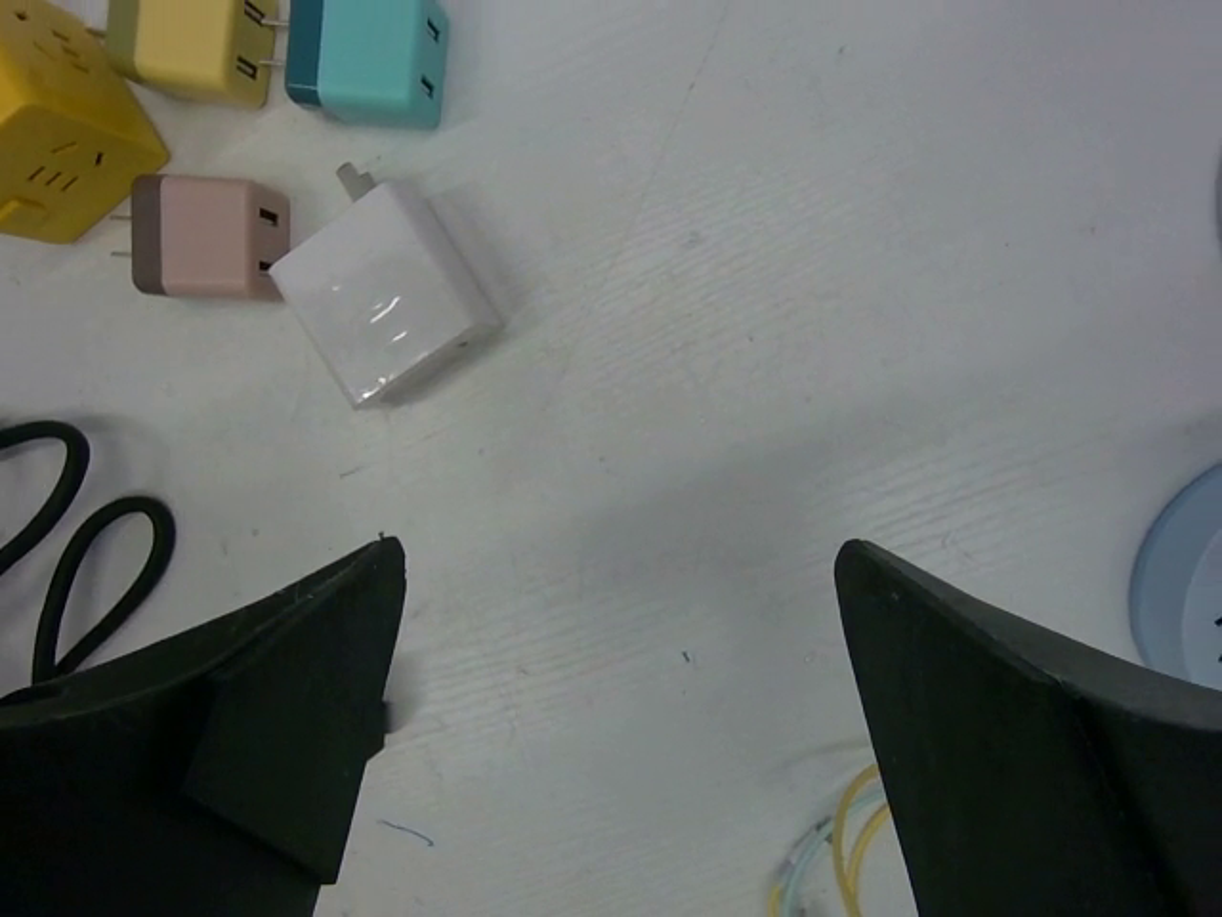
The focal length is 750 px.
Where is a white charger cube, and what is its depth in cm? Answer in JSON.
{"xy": [384, 291], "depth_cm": 24.2}
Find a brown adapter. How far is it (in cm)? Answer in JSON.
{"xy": [210, 237], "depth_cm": 25.2}
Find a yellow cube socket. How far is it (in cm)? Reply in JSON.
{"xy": [197, 48], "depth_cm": 24.5}
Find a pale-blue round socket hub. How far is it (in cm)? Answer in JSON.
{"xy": [1177, 572], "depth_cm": 23.4}
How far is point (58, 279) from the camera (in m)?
0.291
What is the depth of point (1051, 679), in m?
0.080
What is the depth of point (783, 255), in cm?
24.9
